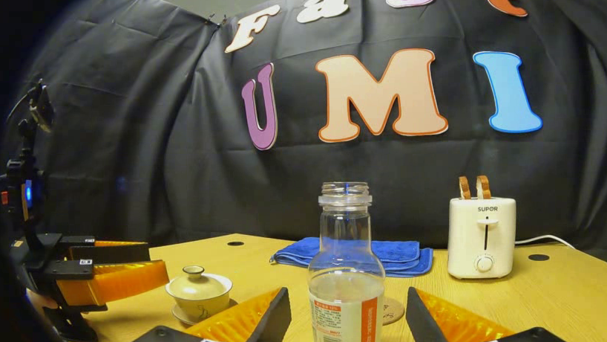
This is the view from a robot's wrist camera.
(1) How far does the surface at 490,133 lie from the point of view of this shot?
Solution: 0.468 m.
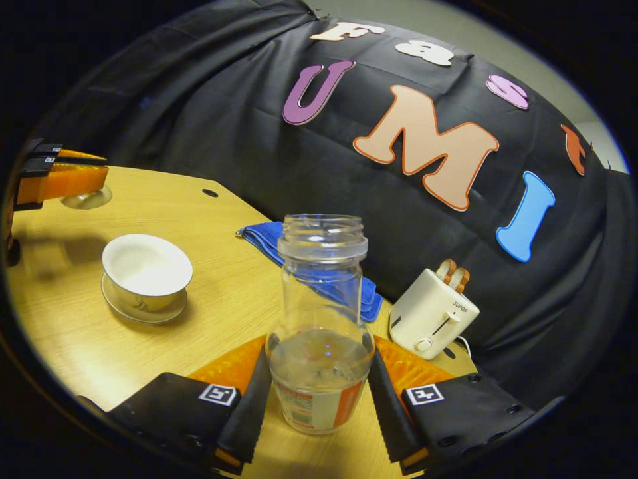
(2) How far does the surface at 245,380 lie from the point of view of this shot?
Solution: 0.075 m.
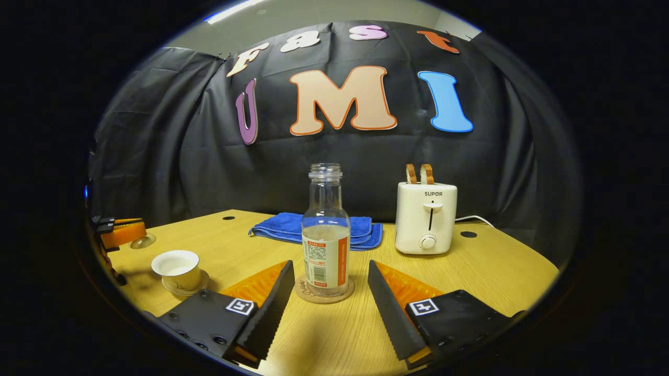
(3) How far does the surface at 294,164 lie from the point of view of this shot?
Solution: 0.597 m.
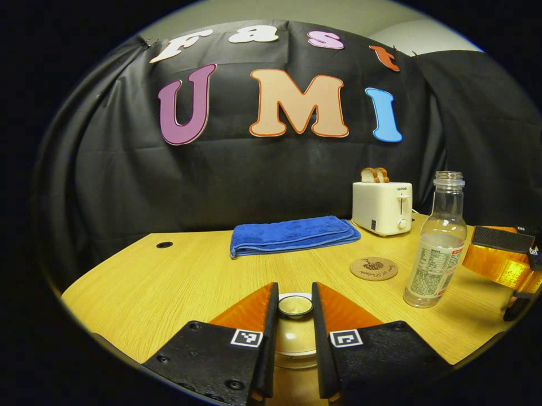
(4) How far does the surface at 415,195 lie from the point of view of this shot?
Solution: 0.560 m.
